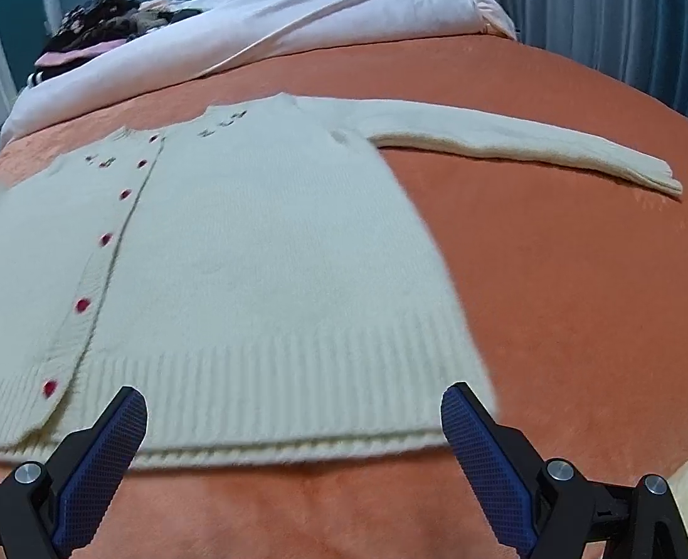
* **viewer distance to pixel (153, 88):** 83.4cm
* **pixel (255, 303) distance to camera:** 22.2cm
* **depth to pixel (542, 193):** 31.8cm
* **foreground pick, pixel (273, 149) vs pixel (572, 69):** pixel (273, 149)
